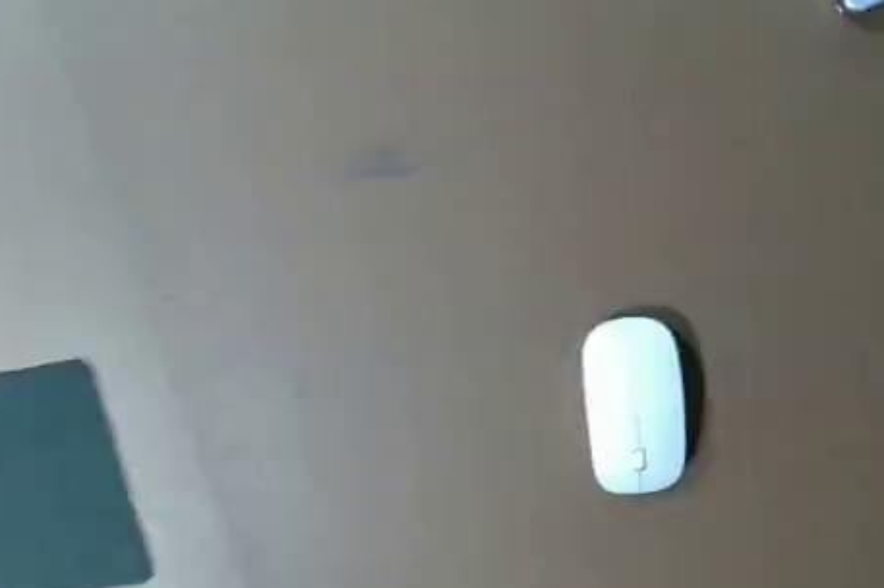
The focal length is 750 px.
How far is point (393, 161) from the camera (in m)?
0.454
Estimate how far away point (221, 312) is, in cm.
48.1
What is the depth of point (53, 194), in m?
0.474
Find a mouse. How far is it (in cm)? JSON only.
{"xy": [635, 401], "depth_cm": 45.2}
